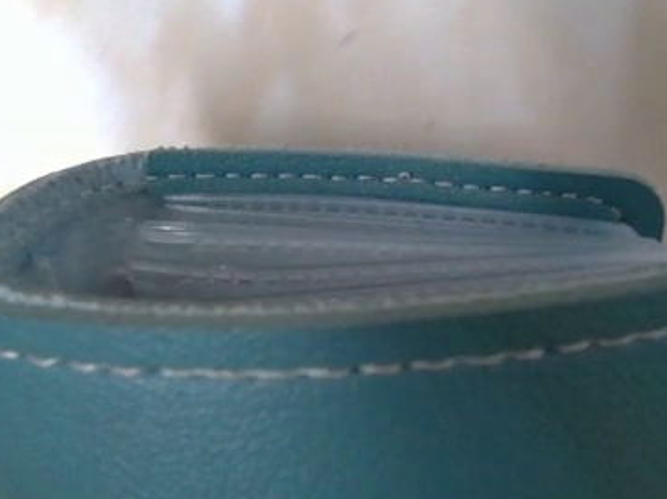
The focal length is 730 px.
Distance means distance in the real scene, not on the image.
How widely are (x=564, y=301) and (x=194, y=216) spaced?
0.188 feet

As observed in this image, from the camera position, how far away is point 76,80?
4.04 inches

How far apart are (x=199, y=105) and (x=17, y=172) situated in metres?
0.03

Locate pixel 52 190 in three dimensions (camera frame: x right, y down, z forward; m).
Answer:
(-0.032, -0.007, 0.084)

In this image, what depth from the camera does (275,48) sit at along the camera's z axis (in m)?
0.10

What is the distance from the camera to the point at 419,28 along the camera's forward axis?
0.333ft

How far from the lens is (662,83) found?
104mm

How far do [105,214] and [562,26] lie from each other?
6.7cm

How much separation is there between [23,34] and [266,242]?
4.6cm

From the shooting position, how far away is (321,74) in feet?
0.34

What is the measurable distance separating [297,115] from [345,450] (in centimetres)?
6.7

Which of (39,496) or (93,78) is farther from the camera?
(93,78)

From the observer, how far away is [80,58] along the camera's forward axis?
102 millimetres

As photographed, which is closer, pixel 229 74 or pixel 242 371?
pixel 242 371

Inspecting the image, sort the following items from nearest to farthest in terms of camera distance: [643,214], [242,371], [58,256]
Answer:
[242,371] < [58,256] < [643,214]

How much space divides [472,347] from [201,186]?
0.06m

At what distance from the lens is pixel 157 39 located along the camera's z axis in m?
0.10

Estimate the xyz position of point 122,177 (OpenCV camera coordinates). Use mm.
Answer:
(-26, -9, 92)

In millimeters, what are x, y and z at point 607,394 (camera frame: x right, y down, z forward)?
(19, 10, 48)

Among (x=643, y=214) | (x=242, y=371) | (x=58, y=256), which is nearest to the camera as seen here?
(x=242, y=371)

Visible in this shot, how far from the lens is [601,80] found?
0.340 feet

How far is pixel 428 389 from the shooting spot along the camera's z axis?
0.04 metres

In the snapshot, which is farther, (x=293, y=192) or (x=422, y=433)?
(x=293, y=192)
